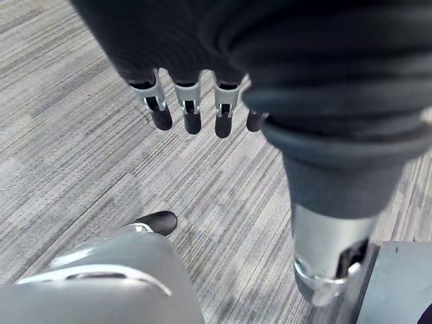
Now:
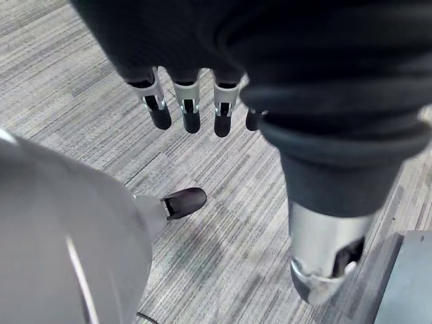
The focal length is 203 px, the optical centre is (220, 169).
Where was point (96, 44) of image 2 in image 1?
[57, 62]
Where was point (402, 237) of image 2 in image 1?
[378, 248]
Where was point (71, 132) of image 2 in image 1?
[30, 156]
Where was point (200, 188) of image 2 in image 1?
[170, 210]
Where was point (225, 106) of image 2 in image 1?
on the gripper
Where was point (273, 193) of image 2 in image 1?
[246, 209]
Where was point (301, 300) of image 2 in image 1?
[277, 320]
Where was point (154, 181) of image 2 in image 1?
[119, 203]
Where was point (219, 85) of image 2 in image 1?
on the gripper
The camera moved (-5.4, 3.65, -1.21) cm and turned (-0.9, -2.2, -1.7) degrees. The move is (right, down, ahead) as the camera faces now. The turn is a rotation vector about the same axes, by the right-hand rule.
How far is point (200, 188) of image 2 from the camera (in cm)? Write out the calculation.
Same point in image 1: (170, 210)
Lens distortion: small
Without the rotation = (170, 210) rotated by (0.9, 2.2, 1.7) degrees = (177, 205)
Disparity in x = 177 - 200 = -23 px
Pixels from centre = 177 - 220 = -43 px
Depth = (focal length * move right - pixels from centre * move ahead) / disparity = (203 * (-5.4) - (-43) * (-1.21)) / (-23) = (-1096.2 - 52.03) / (-23) = -1148.23 / (-23) = 49.9 cm
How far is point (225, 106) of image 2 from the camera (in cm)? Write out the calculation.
Same point in image 1: it moves with the camera, so can't triangulate
Depth by eye ≈ 19.6 cm
